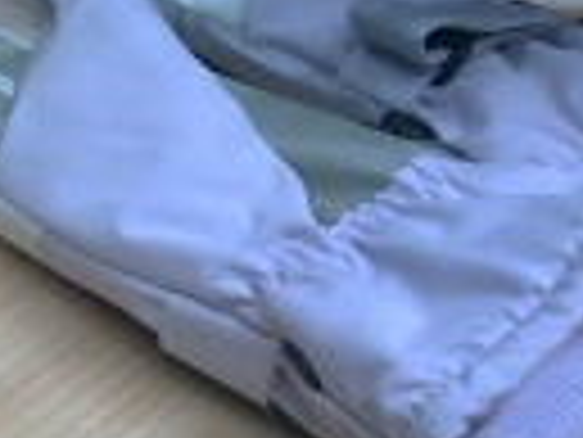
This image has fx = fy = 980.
<question>Report the depth value at the point at 359,110. Answer in a sentence.</question>
<answer>The depth of the point at 359,110 is 282 mm.</answer>
<question>What's the distance from my viewpoint to the point at 11,232? Answer in a sentence.</question>
<answer>The camera depth at the point at 11,232 is 226 mm.</answer>
<question>the depth at the point at 503,426? Answer in a sentence.</question>
<answer>Seen from the camera, the point at 503,426 lies at a depth of 173 mm.</answer>
<question>What depth does the camera see the point at 42,92 at? Answer in a sentence.</question>
<answer>The range from the camera to the point at 42,92 is 235 mm.</answer>
